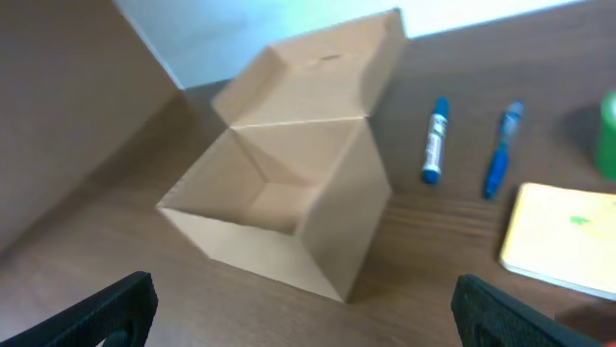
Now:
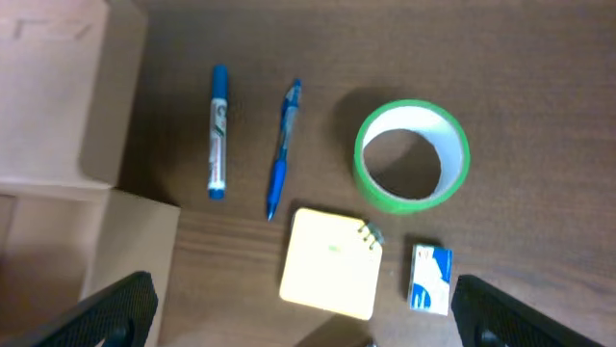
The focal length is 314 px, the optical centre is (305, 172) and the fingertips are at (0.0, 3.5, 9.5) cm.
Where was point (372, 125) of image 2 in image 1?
out of view
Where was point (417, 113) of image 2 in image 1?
out of view
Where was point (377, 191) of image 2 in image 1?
out of view
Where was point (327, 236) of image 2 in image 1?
[566, 210]
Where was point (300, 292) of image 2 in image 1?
[531, 259]
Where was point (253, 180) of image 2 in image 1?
[468, 173]
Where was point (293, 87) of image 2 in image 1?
[513, 103]
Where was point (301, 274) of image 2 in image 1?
[531, 241]
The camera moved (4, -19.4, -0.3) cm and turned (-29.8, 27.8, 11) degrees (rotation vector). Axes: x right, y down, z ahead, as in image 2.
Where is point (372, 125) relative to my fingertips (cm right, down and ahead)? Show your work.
Match in image 1: out of view, so can't triangulate
Depth by eye ≈ 26.3 cm
Right of the camera = (x − centre x) × depth / focal length = (372 − 305) × 26.3 / 314 = 5.6 cm
Down from the camera = (y − centre y) × depth / focal length = (125 − 172) × 26.3 / 314 = -3.9 cm
From the fingertips = (right, down, depth) − fingertips = (5.6, -3.9, 26.3) − (0.0, 3.5, 9.5) = (5.6, -7.4, 16.8) cm
Between the fingers? no
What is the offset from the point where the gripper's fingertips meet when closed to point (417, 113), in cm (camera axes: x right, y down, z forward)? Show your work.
Match in image 1: out of view, so can't triangulate
Depth by eye ≈ 26.3 cm
Right of the camera = (x − centre x) × depth / focal length = (417 − 305) × 26.3 / 314 = 9.4 cm
Down from the camera = (y − centre y) × depth / focal length = (113 − 172) × 26.3 / 314 = -4.9 cm
From the fingertips = (right, down, depth) − fingertips = (9.4, -4.9, 26.3) − (0.0, 3.5, 9.5) = (9.4, -8.4, 16.8) cm
Between the fingers? no
